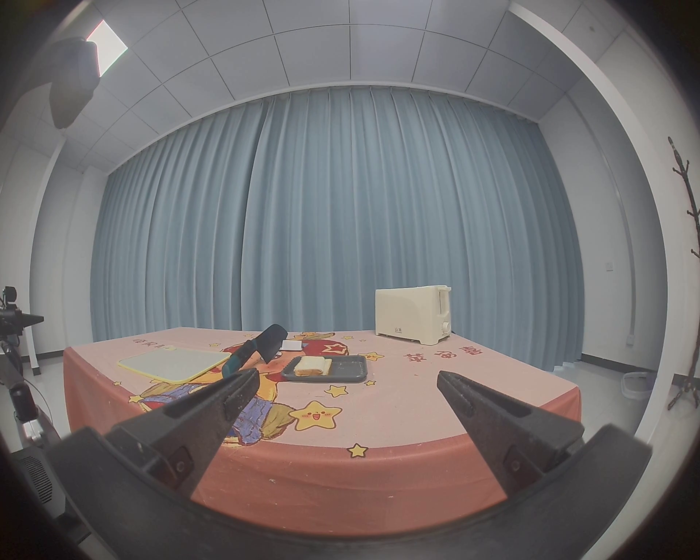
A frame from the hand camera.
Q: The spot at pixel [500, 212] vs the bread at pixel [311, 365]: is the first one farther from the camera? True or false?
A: True.
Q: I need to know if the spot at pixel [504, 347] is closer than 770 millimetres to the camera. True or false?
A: False.
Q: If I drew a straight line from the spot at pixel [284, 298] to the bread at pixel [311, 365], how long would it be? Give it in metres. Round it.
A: 1.00 metres.
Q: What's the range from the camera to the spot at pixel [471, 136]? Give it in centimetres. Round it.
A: 126 centimetres.
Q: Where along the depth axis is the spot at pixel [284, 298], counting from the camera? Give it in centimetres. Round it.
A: 125 centimetres.
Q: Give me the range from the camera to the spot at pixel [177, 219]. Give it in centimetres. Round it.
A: 132 centimetres.
